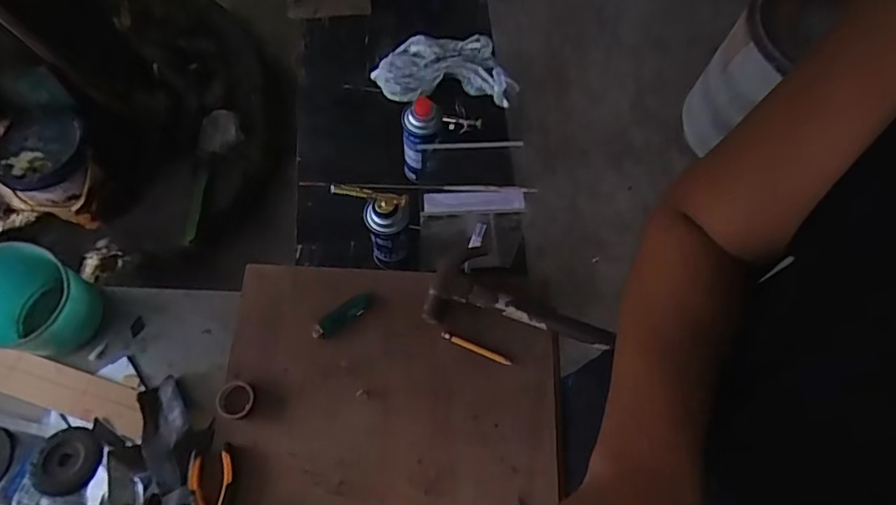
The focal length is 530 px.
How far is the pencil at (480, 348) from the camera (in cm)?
69.4
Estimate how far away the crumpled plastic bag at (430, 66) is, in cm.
109.0
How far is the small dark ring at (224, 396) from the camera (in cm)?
64.5
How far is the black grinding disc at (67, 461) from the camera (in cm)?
63.4
